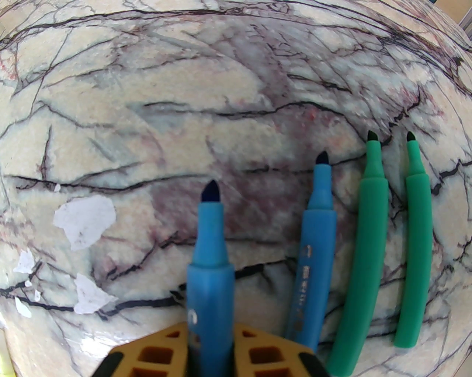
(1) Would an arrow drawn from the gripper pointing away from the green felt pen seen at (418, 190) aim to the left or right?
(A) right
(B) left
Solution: B
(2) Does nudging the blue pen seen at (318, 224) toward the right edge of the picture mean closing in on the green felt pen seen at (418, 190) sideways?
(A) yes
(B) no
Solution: A
